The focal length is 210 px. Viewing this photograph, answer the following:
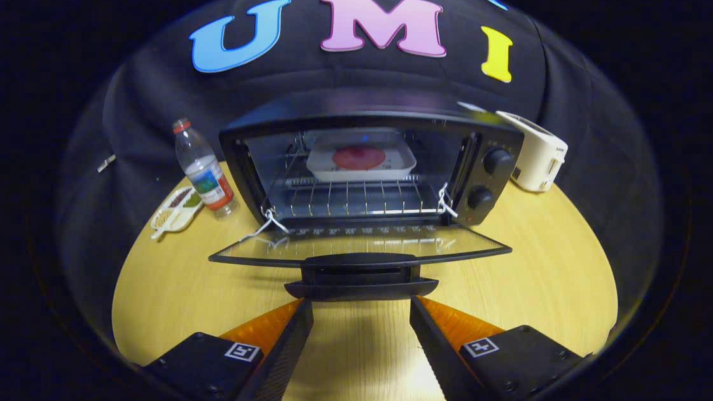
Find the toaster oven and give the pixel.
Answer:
(362,165)

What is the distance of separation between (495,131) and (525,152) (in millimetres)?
296

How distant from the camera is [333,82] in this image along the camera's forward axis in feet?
1.516

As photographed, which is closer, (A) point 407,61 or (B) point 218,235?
(B) point 218,235

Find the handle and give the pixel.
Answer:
(361, 278)

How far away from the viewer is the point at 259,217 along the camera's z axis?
0.242 m

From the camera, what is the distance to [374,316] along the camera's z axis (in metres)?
0.193

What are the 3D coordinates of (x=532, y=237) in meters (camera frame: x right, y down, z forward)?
(0.326, 0.072, 0.266)

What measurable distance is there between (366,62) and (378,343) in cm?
65.2

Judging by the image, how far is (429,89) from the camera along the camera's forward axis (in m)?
0.477

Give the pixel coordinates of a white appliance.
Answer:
[537, 159]

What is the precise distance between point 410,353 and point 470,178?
9.43 inches

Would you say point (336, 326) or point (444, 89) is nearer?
point (336, 326)

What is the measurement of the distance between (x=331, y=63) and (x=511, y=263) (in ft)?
2.097

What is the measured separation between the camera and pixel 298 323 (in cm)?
9.9

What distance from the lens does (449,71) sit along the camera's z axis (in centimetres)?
43.1

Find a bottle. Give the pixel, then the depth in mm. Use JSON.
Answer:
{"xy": [203, 170], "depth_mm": 256}

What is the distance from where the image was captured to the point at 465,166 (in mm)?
206

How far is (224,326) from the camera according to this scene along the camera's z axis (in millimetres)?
165

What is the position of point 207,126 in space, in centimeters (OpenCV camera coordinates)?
(-49.3, -29.2, 49.3)

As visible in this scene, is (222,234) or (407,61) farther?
(407,61)

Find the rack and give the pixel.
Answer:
(356, 197)
